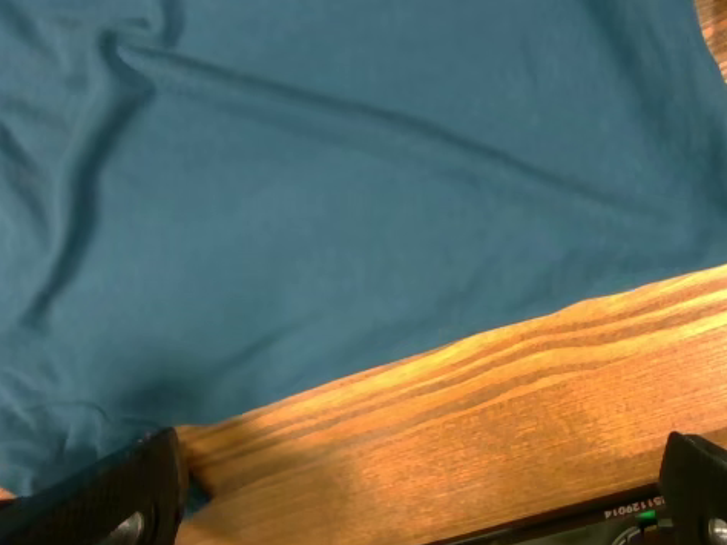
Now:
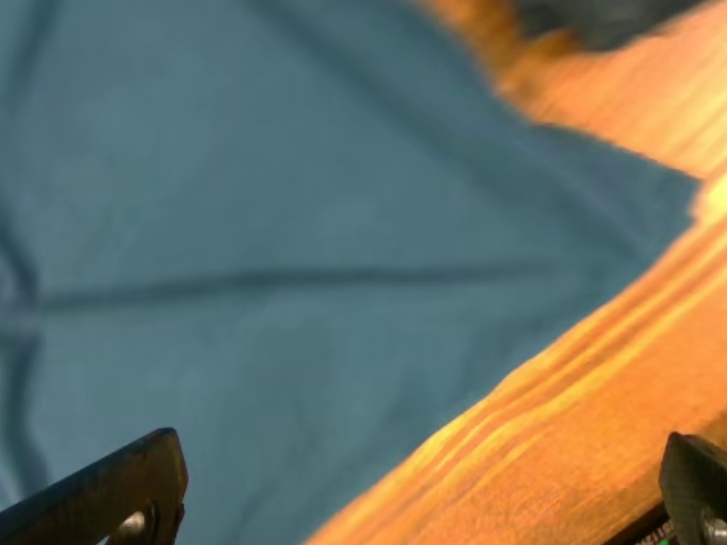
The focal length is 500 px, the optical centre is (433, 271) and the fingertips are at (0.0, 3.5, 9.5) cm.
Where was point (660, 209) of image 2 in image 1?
out of view
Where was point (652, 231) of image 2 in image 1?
out of view
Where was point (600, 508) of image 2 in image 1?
[595, 467]
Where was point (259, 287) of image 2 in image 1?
[372, 132]
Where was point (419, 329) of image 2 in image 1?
[514, 227]
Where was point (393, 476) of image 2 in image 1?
[418, 360]
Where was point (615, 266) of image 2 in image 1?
out of view
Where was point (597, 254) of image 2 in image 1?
[718, 220]
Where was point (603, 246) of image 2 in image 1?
out of view
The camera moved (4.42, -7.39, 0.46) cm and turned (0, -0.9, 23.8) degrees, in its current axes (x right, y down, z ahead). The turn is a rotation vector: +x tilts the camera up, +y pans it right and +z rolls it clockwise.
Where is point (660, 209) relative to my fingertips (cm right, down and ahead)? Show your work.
Match in image 1: out of view, so can't triangulate
Depth ≈ 23.7 cm
Right of the camera = (x - centre x) * depth / focal length = (660 - 433) * 23.7 / 500 = 10.8 cm
Down from the camera = (y - centre y) * depth / focal length = (209 - 271) * 23.7 / 500 = -2.9 cm
From the fingertips = (right, down, depth) - fingertips = (10.8, -2.9, 23.7) - (0.0, 3.5, 9.5) = (10.8, -6.4, 14.2) cm
Is that point where the fingertips would close? no
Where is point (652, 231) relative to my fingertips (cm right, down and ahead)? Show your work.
Match in image 1: out of view, so can't triangulate
Depth ≈ 23.7 cm
Right of the camera = (x - centre x) * depth / focal length = (652 - 433) * 23.7 / 500 = 10.4 cm
Down from the camera = (y - centre y) * depth / focal length = (231 - 271) * 23.7 / 500 = -1.9 cm
From the fingertips = (right, down, depth) - fingertips = (10.4, -1.9, 23.7) - (0.0, 3.5, 9.5) = (10.4, -5.4, 14.2) cm
Is that point where the fingertips would close? no
